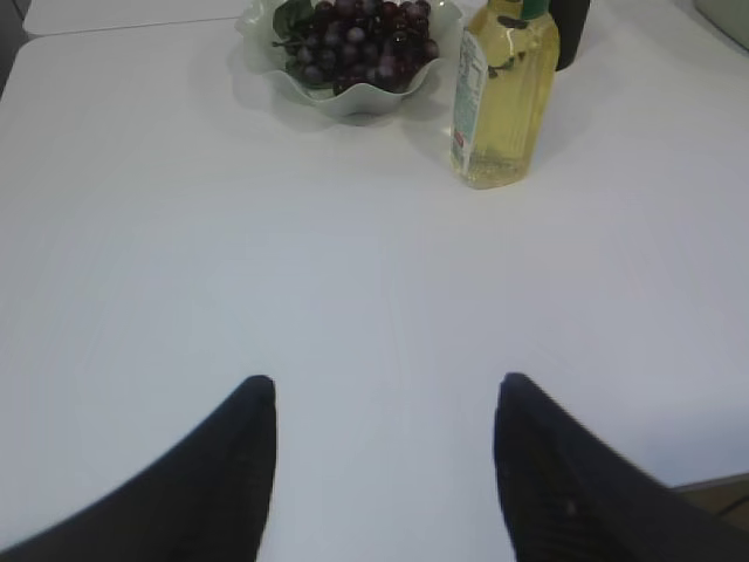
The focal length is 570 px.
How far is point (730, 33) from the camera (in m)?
0.635
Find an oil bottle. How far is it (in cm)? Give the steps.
Location: (510, 40)
Edge pixels: (456, 87), (547, 98)
Apparent span = sqrt((547 - 456)**2 + (98 - 87)**2) = 92 px
Real span ~ 6.9 cm
Depth = focal length * real span / apparent span = 570 * 6.9 / 92 = 42.8 cm
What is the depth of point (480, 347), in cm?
39.8
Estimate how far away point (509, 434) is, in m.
0.107
